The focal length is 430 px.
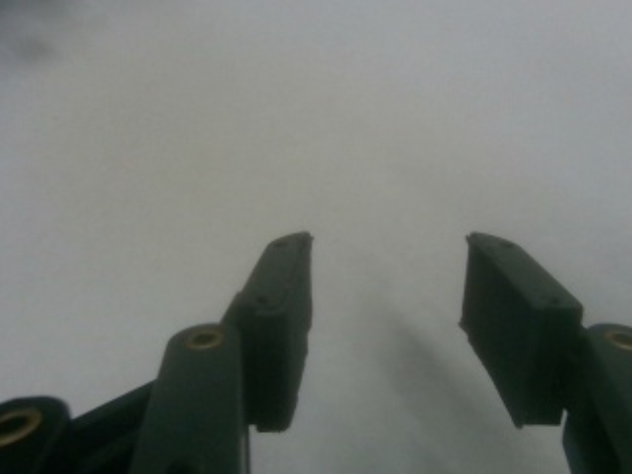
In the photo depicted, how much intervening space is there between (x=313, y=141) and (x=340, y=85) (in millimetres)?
38

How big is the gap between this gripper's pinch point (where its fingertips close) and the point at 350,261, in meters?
0.038

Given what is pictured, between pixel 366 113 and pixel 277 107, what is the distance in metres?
0.041

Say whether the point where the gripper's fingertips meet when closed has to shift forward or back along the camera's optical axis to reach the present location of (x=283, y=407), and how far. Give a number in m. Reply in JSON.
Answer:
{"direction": "back", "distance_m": 0.037}

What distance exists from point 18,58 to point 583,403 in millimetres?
304

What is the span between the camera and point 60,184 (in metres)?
0.189

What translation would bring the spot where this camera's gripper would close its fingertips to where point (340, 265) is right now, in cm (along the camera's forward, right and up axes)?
(3.7, -0.9, -0.1)

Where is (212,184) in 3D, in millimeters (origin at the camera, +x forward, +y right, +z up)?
(177, -41, 21)

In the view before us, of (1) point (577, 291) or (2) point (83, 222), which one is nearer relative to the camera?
(1) point (577, 291)

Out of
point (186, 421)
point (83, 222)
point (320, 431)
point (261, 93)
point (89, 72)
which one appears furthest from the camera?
point (89, 72)

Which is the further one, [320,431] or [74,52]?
[74,52]

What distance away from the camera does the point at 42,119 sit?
8.49 inches

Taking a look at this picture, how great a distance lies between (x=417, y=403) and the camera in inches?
4.73

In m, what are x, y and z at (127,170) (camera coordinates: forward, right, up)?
(0.188, -0.079, 0.028)

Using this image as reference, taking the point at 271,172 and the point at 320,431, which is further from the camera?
the point at 271,172

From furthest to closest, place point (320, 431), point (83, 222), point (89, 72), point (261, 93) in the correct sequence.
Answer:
point (89, 72) → point (261, 93) → point (83, 222) → point (320, 431)

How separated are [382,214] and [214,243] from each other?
63mm

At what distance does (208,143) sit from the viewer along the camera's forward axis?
0.629 ft

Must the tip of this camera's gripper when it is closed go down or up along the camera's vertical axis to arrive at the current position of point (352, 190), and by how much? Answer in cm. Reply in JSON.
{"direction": "up", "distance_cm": 2.7}

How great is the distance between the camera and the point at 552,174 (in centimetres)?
15.7

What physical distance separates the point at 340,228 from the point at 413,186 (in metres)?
0.033

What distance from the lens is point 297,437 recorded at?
12.0 centimetres

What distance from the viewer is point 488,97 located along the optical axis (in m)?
0.184

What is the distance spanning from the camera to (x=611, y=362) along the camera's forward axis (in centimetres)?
5.9

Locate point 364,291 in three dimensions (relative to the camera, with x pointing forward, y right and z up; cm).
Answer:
(14.2, 1.6, -1.8)

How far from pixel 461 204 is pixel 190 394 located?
0.124 metres

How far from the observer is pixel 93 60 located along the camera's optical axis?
240mm
